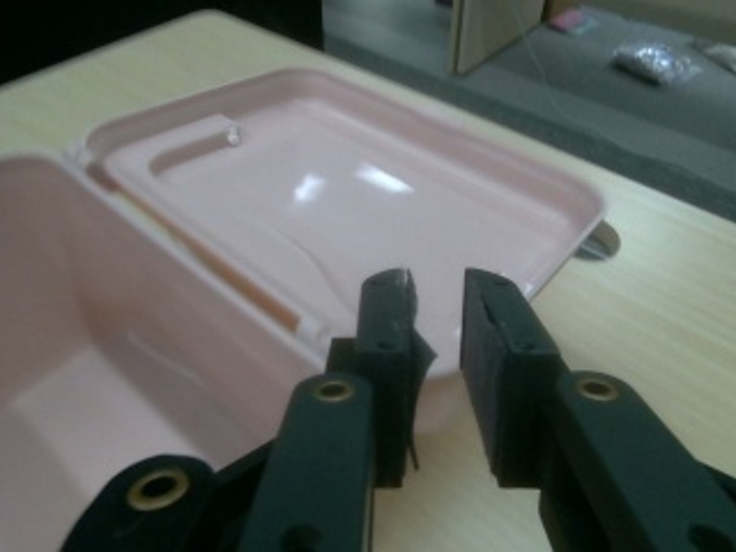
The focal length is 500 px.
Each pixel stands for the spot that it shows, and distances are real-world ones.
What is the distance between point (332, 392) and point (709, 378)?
11.45 inches

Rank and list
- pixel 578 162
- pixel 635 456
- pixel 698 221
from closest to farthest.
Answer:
pixel 635 456 < pixel 698 221 < pixel 578 162

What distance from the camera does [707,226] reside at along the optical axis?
35.7 cm

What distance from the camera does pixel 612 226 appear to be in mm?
361

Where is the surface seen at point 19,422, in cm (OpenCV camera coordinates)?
(-18.9, 7.9, 27.7)

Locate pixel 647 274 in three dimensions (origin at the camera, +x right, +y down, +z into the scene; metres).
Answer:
(0.189, -0.001, 0.328)

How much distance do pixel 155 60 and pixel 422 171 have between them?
40.9 centimetres

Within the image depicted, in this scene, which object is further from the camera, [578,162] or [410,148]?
[578,162]

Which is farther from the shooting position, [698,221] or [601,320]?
[698,221]

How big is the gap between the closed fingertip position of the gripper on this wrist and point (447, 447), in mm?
170

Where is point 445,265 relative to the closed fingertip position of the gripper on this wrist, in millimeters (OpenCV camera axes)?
(23, -11, 120)

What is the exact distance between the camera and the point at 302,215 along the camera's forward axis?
0.826ft

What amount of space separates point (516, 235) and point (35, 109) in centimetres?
48.2

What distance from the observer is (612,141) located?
4.852 feet

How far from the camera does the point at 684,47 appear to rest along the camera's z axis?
1820 millimetres

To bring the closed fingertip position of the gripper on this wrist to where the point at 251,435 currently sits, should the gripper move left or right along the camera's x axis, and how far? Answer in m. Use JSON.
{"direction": "left", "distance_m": 0.074}

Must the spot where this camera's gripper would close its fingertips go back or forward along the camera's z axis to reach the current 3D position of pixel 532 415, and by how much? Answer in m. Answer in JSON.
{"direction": "back", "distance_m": 0.038}

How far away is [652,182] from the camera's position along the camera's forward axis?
1.35 metres

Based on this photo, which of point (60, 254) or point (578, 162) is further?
point (578, 162)

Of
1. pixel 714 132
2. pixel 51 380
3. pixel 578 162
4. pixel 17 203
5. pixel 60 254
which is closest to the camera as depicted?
pixel 17 203

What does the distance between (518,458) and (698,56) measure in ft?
7.47

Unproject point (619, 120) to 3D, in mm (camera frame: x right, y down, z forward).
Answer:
(800, -493, 1548)

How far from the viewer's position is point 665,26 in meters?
1.26

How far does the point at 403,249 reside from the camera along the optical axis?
0.24 m

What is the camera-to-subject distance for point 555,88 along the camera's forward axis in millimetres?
1690

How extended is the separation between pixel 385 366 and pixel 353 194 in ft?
0.66

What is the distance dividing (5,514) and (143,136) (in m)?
0.20
